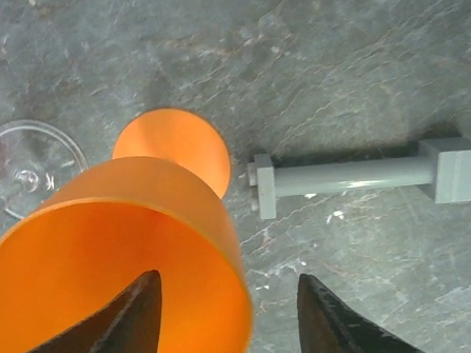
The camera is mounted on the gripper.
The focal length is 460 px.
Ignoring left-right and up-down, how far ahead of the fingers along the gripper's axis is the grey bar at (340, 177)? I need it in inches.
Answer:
4.5 inches
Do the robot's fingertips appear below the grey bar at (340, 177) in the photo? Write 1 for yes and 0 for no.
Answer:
1
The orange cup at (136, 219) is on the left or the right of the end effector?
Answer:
left
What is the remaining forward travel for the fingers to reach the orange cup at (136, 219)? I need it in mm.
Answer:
56 millimetres
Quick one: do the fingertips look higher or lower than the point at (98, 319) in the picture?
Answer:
higher
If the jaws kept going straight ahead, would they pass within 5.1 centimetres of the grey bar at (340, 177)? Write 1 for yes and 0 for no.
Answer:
0
